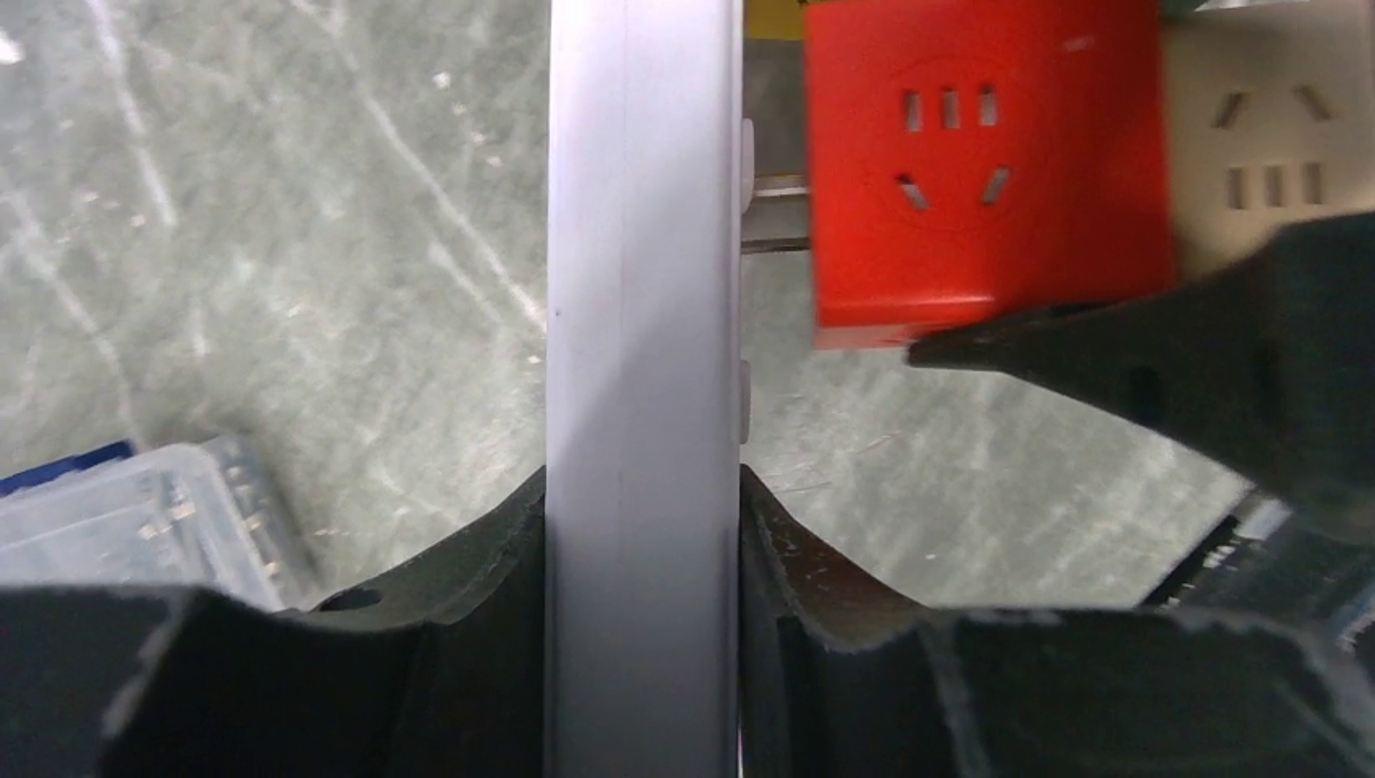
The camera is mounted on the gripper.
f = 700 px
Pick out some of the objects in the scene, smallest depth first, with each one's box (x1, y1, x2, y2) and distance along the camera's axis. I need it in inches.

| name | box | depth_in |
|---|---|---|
| red power socket | [804, 0, 1174, 348] | 4.6 |
| beige power socket | [1164, 0, 1375, 280] | 4.7 |
| blue plastic object | [0, 441, 135, 498] | 8.0 |
| clear plastic container | [0, 436, 324, 611] | 8.3 |

